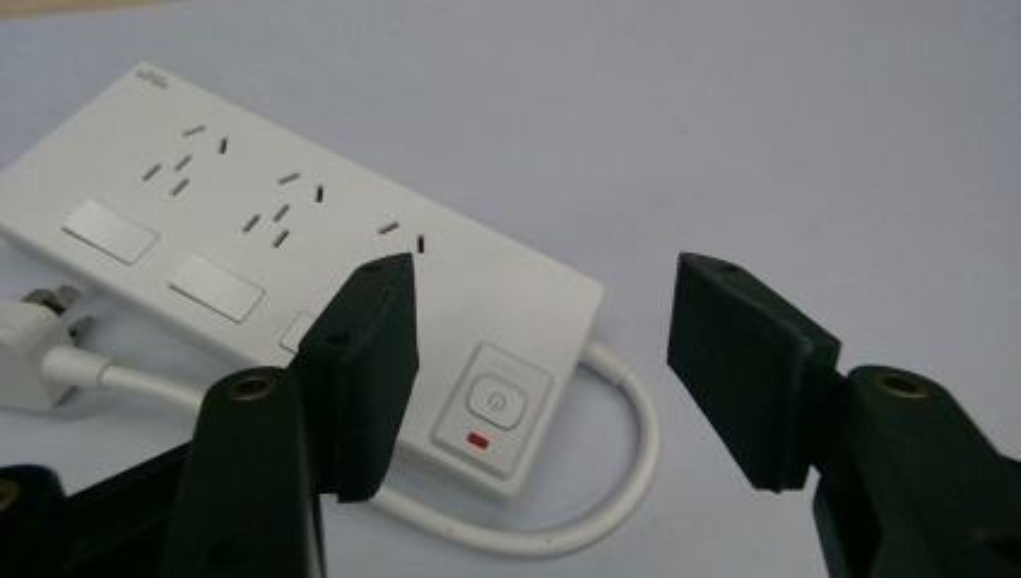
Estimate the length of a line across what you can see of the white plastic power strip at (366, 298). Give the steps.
Actual span ≈ 21.0 cm
Endpoints: (45, 138), (559, 395)
Span in pixels = √((559 − 45)² + (395 − 138)²) = 575 px
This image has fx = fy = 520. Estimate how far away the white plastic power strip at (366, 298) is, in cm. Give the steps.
Depth = focal length × actual span / span in pixels = 520 × 21.0 / 575 = 19.0 cm
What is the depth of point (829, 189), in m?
0.26
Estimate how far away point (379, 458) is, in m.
0.08
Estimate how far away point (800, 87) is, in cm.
29.1
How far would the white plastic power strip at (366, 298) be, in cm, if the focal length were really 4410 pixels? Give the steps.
Depth = focal length × actual span / span in pixels = 4410 × 21.0 / 575 = 161.1 cm
